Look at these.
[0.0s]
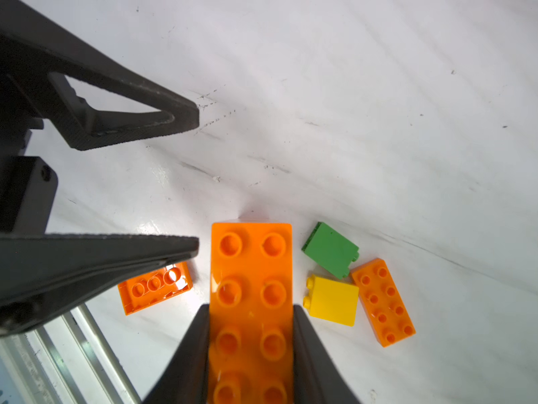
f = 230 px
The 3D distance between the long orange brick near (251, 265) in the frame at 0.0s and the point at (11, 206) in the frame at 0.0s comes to 9.9cm.
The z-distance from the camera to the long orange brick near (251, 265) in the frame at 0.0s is 8.3cm.
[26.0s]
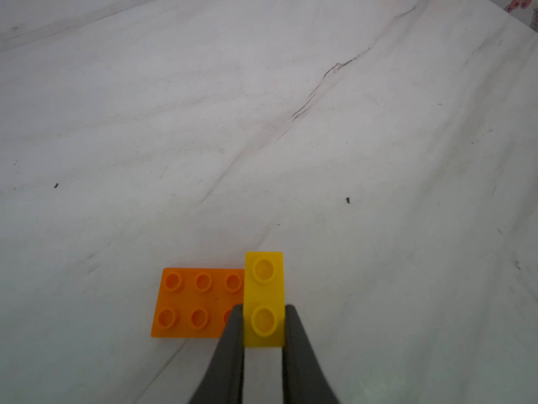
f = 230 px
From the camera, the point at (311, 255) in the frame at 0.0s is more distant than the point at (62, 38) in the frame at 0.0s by 13.1cm.
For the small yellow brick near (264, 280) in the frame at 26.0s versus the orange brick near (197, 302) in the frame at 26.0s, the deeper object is the orange brick.
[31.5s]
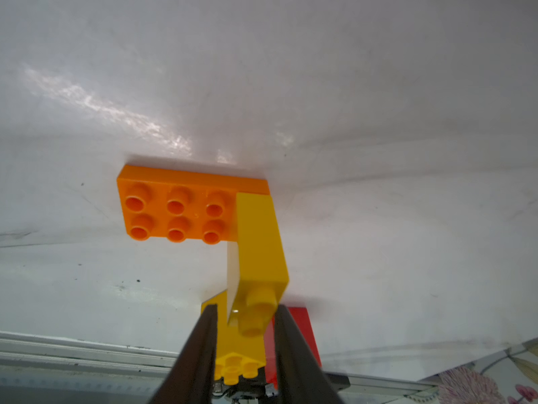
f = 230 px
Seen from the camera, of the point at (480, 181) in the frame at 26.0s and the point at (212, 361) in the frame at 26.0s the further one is the point at (480, 181) in the frame at 26.0s.
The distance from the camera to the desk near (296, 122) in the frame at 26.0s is 19.4cm.
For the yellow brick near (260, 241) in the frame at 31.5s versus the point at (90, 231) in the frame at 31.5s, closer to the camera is the yellow brick near (260, 241) in the frame at 31.5s.
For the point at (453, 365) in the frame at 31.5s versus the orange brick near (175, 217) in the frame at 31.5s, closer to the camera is the orange brick near (175, 217) in the frame at 31.5s.
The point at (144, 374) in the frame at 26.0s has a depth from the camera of 11.3cm.
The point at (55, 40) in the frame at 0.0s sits 7.4cm from the camera.
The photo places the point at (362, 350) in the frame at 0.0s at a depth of 21.8cm.
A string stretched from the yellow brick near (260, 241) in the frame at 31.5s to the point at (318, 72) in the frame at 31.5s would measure 6.0cm.
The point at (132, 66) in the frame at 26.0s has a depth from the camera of 20.9cm.
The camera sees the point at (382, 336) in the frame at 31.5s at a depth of 26.3cm.
